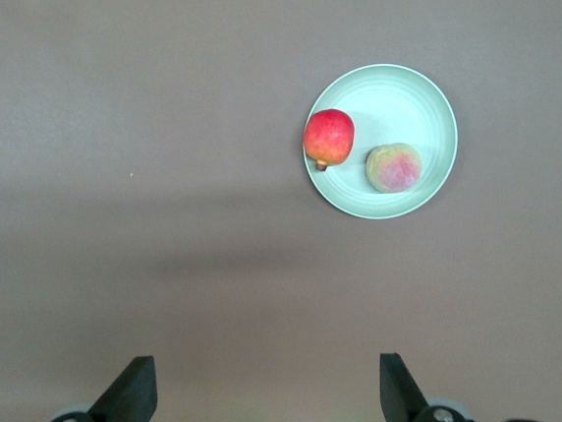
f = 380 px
- straight-line distance point column 223, row 169 to point column 379, row 62 (inches): 11.4
- point column 223, row 169 camera distance (inches): 24.4
- depth at point column 211, row 5 (inches): 22.6
- estimated depth of point column 404, row 261 (inches): 24.1
- distance between point column 425, row 54 and point column 553, row 230 (inches): 13.3
- point column 100, row 83 depth from viewpoint (inches): 24.2
- lens-to-point column 425, row 54 distance (inches): 21.7
- point column 379, row 62 camera distance (inches): 22.1
